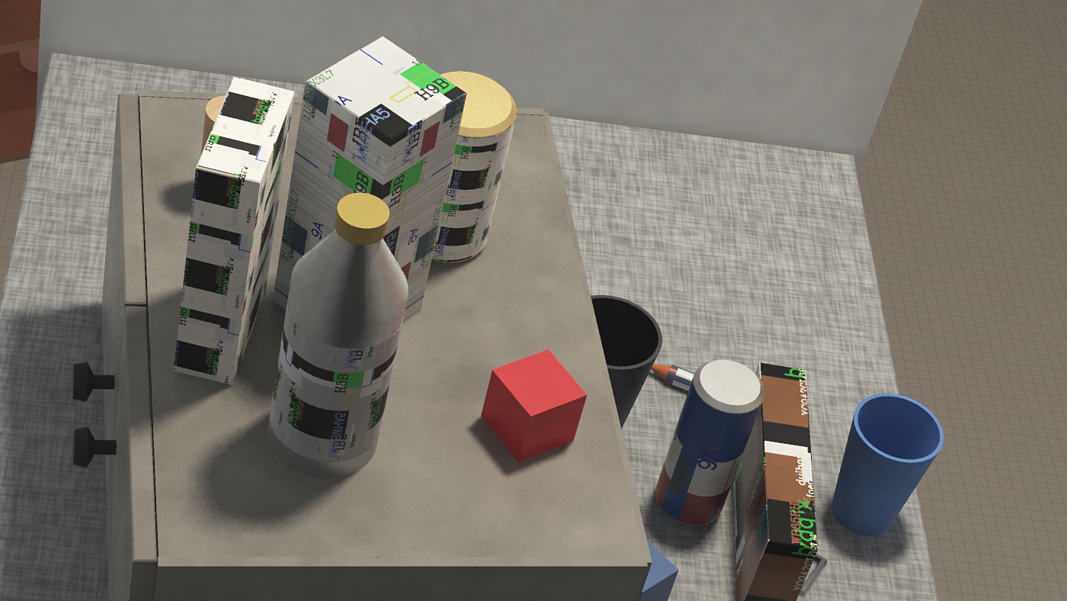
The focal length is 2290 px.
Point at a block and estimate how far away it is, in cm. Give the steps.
Location: (533, 405)
Edges: (502, 366), (565, 444)
Apparent size = √((565 − 502)² + (444 − 366)²) = 100 px
True size ≈ 6.7 cm
Depth = focal length × true size / apparent size = 2290 × 6.7 / 100 = 153.4 cm
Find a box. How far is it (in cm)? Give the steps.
Location: (376, 150)
Edges: (293, 167), (446, 190)
Apparent size = √((446 − 293)² + (190 − 167)²) = 155 px
True size ≈ 9.8 cm
Depth = focal length × true size / apparent size = 2290 × 9.8 / 155 = 144.8 cm
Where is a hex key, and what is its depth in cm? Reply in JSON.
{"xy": [813, 573], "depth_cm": 171.7}
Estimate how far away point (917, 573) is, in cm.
174.3
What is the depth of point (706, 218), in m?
1.99
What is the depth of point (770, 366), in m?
1.75
